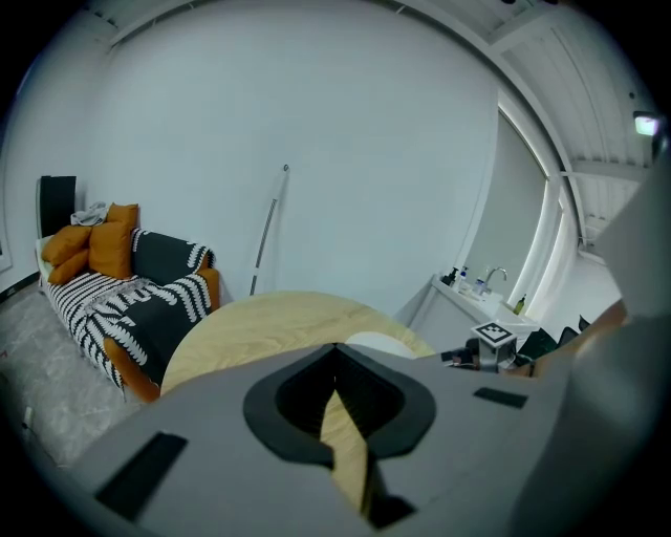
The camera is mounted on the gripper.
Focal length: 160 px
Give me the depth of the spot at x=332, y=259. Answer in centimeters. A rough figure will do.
Looks like 84 centimeters.

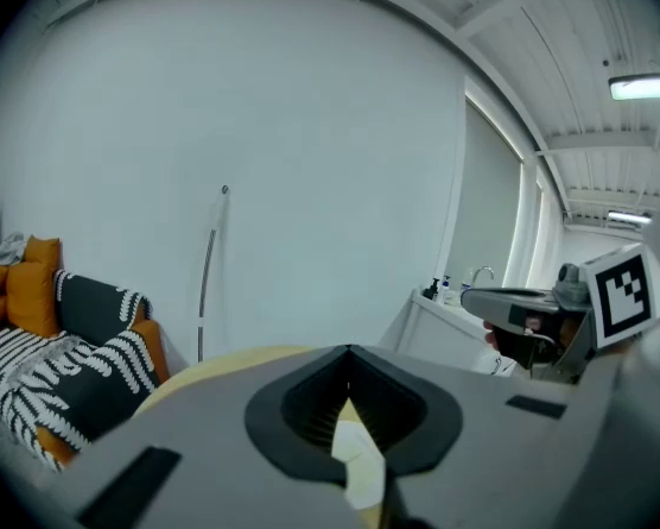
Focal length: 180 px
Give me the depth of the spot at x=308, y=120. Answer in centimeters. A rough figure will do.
Looks like 64 centimeters.

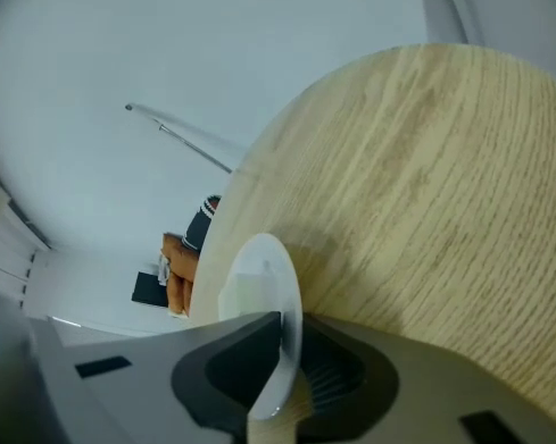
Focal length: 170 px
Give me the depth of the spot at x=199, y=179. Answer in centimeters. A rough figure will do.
Looks like 86 centimeters.

